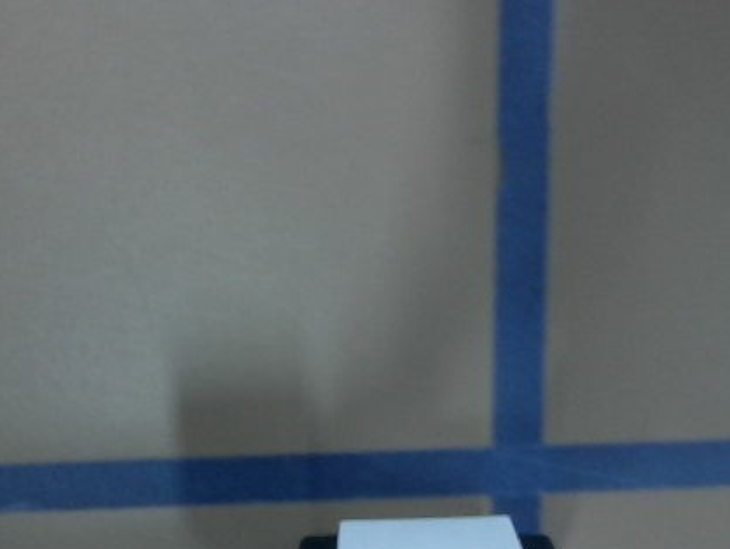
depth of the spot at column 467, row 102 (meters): 0.155
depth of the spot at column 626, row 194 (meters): 0.158
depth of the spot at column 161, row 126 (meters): 0.153
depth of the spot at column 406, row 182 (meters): 0.156
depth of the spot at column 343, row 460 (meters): 0.162
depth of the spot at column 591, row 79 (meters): 0.155
